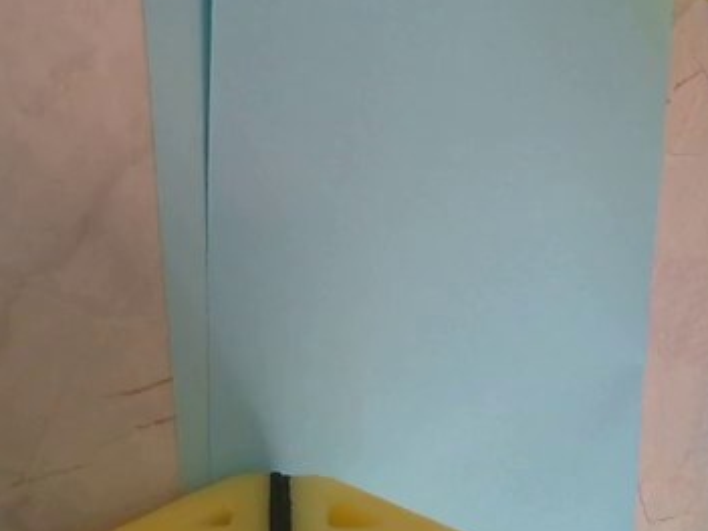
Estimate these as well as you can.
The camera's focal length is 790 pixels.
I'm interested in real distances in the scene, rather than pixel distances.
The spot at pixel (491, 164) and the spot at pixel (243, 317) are 4.4cm apart.
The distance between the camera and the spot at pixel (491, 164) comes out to 11.0cm.
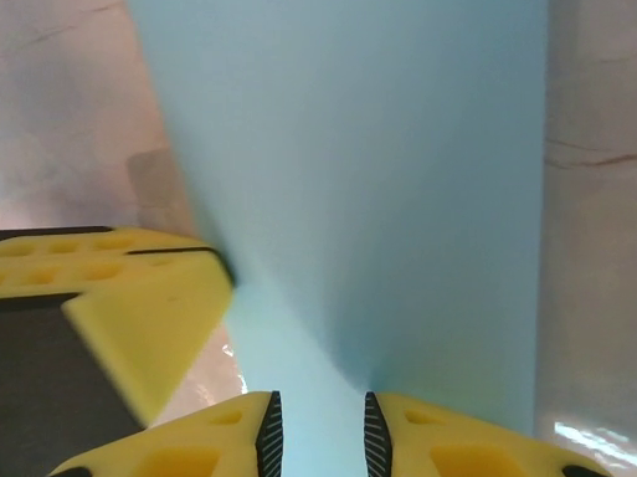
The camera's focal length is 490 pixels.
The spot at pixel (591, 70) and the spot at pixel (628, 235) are 2.5cm apart.
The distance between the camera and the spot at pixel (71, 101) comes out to 14.1cm.
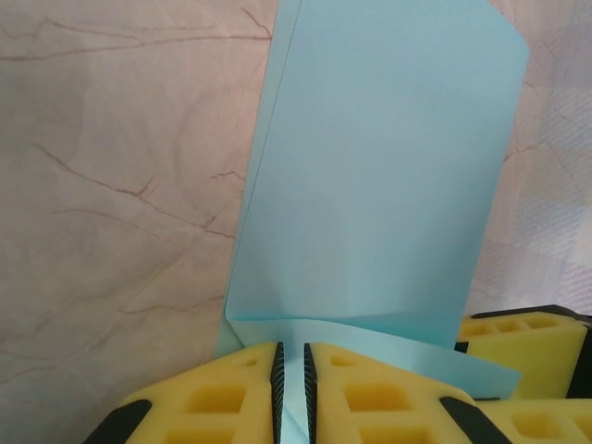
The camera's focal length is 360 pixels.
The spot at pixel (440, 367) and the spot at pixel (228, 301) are 8.7cm apart.
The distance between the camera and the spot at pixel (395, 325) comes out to 11.8cm.
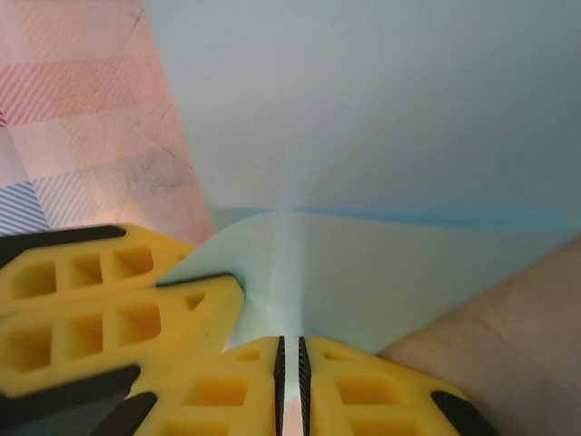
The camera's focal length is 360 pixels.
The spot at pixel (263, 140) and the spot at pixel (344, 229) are 2.9cm apart.
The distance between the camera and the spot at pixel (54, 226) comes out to 50.6cm.
